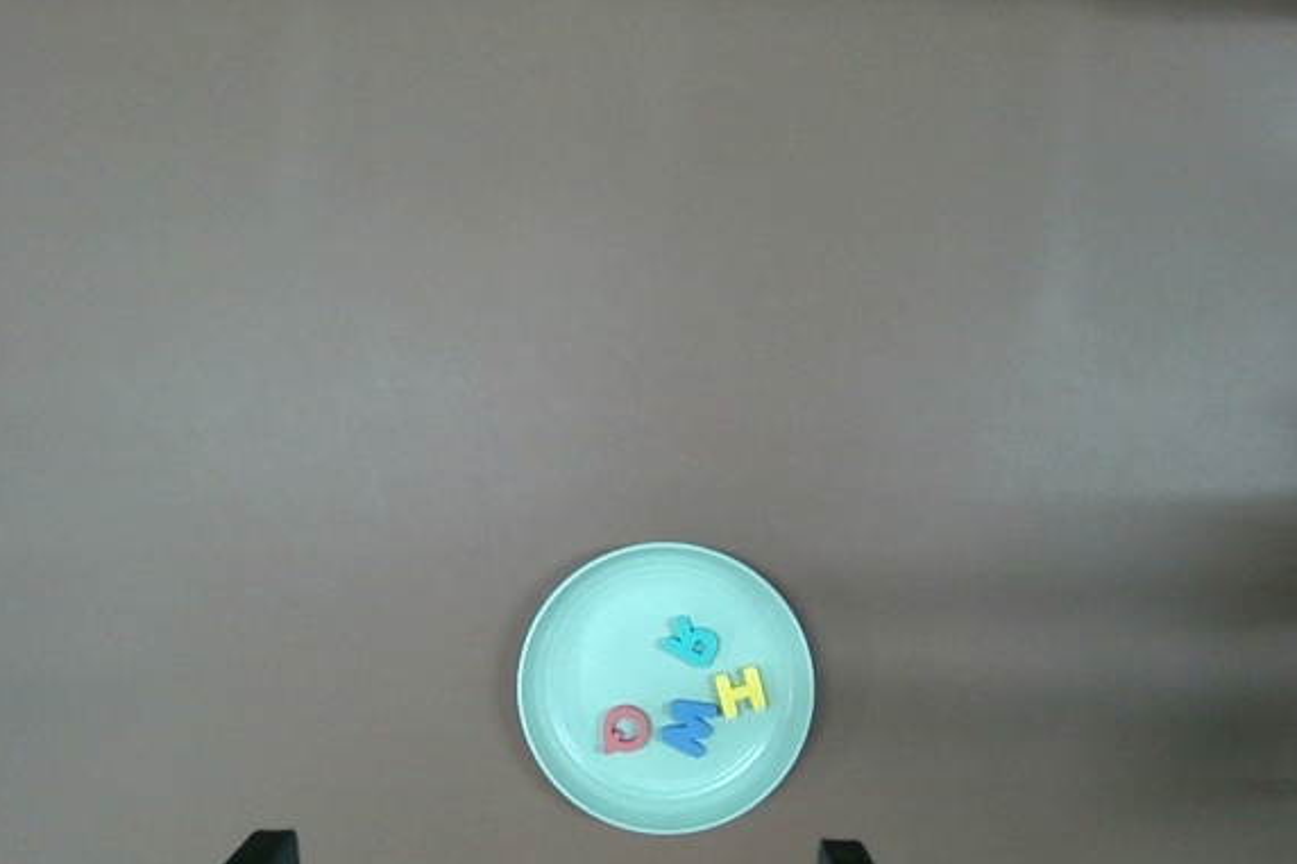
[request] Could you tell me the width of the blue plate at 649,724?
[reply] It's about 19.8 centimeters across.
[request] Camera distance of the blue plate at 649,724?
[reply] Its depth is about 61.2 centimeters.
